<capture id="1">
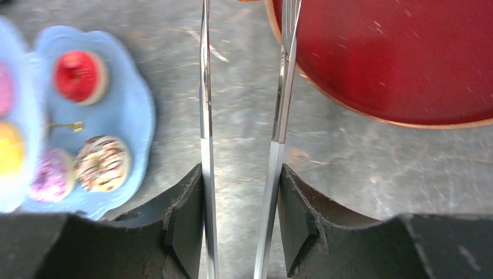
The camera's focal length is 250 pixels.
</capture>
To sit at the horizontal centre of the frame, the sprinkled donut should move right.
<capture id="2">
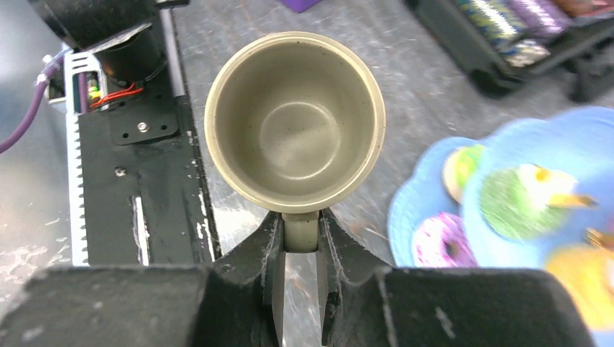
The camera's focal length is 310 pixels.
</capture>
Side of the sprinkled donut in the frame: right.
